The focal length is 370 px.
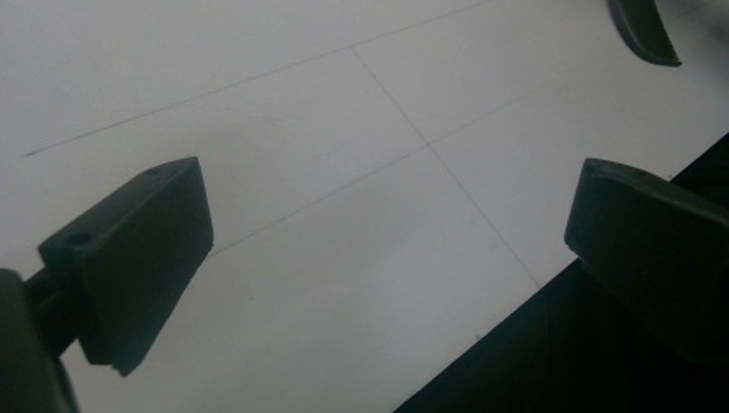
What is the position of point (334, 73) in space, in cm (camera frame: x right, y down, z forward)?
(-2.0, -8.9, 24.9)

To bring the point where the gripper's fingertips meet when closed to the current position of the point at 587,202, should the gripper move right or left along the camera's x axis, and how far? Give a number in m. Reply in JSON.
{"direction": "right", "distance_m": 0.043}

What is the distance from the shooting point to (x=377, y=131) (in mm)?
236

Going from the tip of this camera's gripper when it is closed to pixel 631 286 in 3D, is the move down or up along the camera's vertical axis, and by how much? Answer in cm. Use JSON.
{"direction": "down", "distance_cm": 2.0}

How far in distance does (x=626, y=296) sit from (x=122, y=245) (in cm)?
9.3

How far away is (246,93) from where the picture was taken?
228mm

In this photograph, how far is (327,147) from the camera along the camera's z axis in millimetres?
223

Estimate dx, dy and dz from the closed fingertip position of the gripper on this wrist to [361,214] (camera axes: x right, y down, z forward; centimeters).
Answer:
(-0.6, 0.9, 10.1)

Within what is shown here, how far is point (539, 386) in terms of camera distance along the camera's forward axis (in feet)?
0.618

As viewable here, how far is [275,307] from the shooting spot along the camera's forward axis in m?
0.178

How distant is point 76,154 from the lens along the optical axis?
190mm

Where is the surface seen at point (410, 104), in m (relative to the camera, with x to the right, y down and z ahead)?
(0.030, -0.069, 0.251)

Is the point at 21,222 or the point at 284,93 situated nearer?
the point at 21,222

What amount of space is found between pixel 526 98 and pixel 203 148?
0.739 ft

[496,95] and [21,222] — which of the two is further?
[496,95]

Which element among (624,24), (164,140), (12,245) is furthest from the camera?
(624,24)

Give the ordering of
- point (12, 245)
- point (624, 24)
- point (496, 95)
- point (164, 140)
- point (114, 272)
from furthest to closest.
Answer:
point (624, 24) > point (496, 95) > point (164, 140) > point (12, 245) > point (114, 272)

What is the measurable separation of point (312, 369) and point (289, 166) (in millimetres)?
108

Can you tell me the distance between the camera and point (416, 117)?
9.71 inches

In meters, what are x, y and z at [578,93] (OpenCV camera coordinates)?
(0.167, -0.088, 0.289)

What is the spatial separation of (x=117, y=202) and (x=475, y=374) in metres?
0.175

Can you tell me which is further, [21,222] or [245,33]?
[245,33]

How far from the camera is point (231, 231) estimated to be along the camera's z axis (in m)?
0.190

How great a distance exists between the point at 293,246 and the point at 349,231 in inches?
1.24

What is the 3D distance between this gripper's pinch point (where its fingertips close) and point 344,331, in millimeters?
98

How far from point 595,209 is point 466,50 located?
241 millimetres

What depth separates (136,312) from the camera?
0.217 ft
